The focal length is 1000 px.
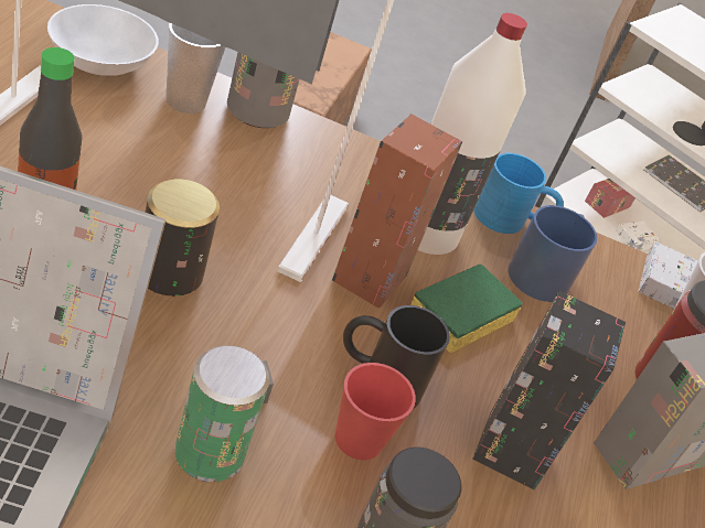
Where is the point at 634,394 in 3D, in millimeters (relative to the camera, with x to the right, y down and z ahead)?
(288, 133, 1024)

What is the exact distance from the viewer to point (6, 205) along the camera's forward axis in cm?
86.7

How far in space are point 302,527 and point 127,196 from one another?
0.466 metres

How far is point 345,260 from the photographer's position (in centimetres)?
114.0

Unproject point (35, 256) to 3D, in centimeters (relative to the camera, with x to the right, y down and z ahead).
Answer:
(-27.7, -0.7, 88.1)

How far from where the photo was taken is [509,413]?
3.195 ft

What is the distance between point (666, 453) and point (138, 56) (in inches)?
33.48

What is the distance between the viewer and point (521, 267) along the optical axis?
4.045 feet

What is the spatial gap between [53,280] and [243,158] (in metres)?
0.447

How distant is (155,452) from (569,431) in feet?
1.282

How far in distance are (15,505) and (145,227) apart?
25.6 cm

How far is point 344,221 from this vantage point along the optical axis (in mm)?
1252

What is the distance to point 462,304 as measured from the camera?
114.9cm

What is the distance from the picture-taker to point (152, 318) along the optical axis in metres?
1.054

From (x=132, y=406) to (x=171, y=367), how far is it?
0.207ft

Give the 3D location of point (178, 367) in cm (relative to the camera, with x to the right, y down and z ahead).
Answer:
(-17.6, 10.4, 101.5)

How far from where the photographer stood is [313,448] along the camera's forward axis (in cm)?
98.7

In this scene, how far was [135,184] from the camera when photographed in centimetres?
119.8
